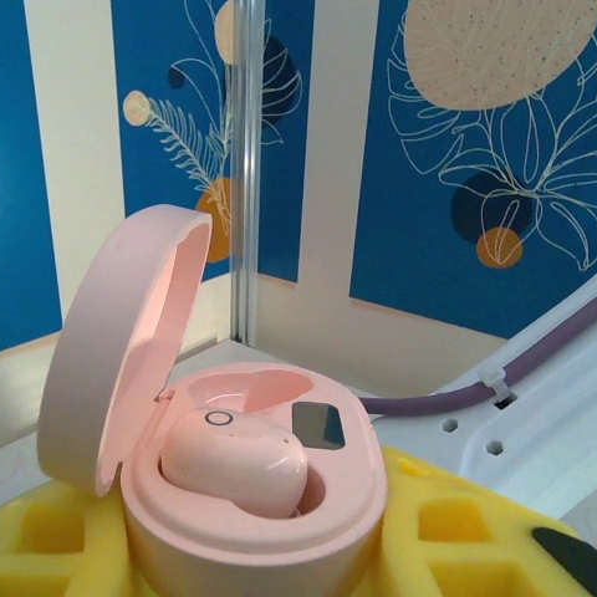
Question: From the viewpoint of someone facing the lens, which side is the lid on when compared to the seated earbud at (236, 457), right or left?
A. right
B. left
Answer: A

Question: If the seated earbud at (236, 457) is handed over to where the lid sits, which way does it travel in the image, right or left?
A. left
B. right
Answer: A

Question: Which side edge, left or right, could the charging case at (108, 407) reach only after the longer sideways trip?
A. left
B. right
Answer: B

